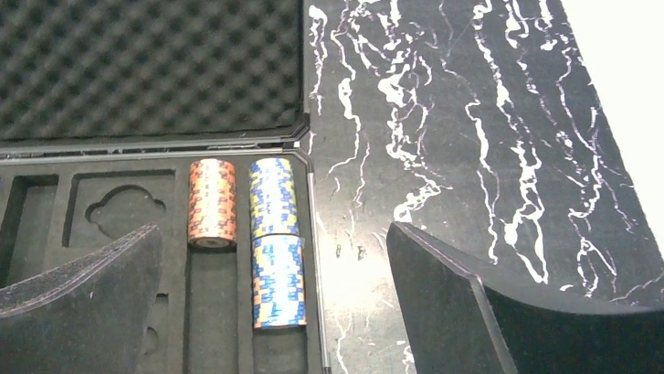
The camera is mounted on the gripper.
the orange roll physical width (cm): 3.8
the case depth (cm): 35.8
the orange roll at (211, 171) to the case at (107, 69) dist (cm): 13.9
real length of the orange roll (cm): 7.3
